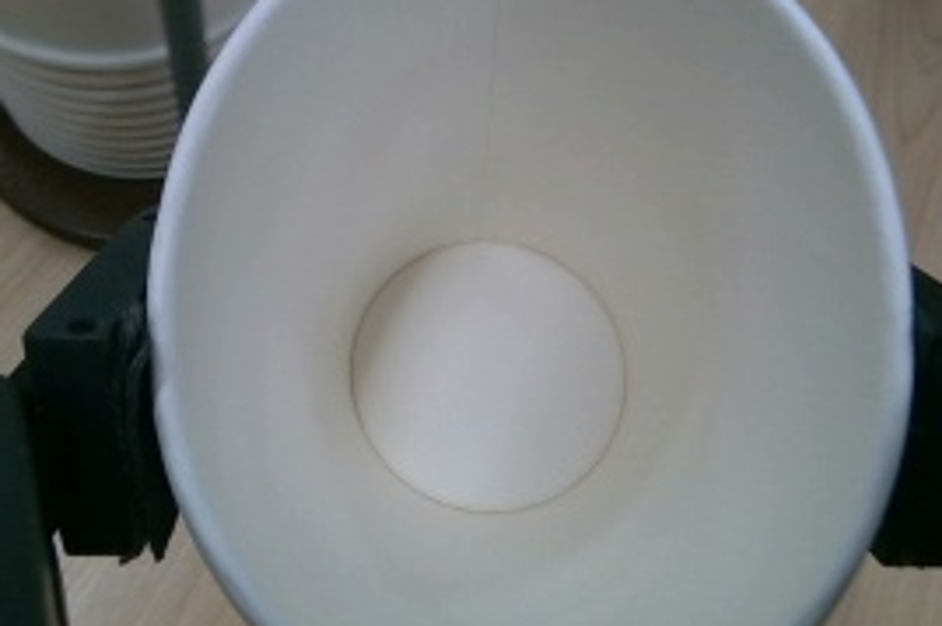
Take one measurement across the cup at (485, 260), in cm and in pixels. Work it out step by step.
Real span ≈ 7.0 cm
Endpoints: (152, 260), (905, 260)
Apparent span = 905 − 152 = 753 px
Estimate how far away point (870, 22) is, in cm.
25.7
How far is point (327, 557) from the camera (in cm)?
7.9
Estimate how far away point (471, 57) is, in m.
0.095
